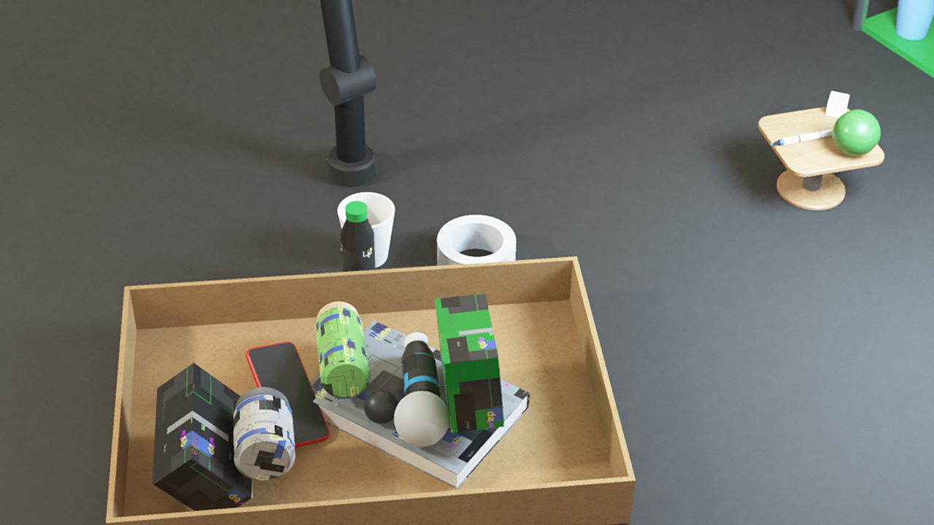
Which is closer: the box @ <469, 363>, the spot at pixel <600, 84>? the box @ <469, 363>
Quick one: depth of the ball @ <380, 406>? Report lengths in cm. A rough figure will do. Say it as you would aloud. one hundred eighty-seven centimetres
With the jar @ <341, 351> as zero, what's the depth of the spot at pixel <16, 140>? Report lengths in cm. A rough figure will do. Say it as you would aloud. forty-nine centimetres
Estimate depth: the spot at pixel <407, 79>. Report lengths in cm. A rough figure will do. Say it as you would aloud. two hundred fifty-three centimetres
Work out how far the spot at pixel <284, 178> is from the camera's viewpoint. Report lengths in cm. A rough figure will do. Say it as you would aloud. two hundred thirty-two centimetres
